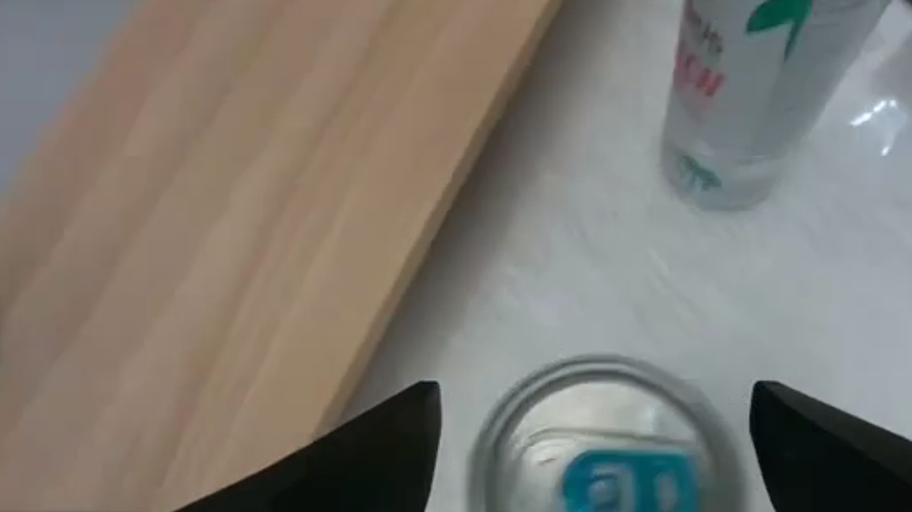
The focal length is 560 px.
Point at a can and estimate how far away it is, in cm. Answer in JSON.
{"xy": [601, 511], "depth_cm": 23.1}
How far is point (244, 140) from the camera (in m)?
0.243
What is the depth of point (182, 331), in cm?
22.1
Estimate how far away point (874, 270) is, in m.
0.242
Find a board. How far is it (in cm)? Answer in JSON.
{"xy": [213, 224], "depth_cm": 23.3}
